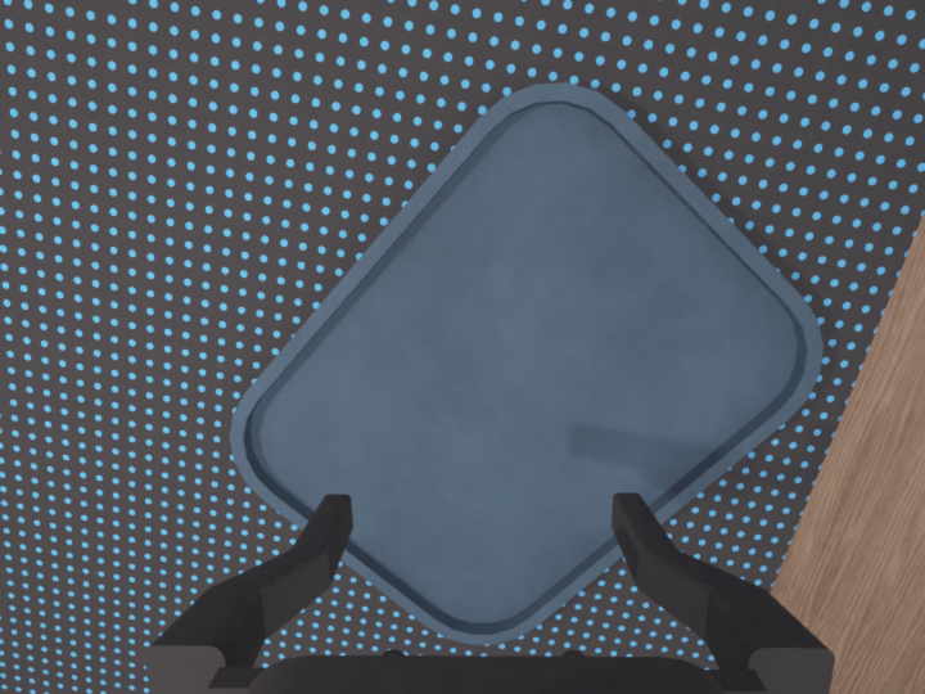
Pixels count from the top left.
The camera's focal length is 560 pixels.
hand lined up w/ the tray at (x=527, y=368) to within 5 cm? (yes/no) Yes
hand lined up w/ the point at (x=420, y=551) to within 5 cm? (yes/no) No
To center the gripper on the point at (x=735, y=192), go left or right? Right
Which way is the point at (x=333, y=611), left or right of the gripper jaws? Left
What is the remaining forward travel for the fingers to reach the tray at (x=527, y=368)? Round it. 0.10 m
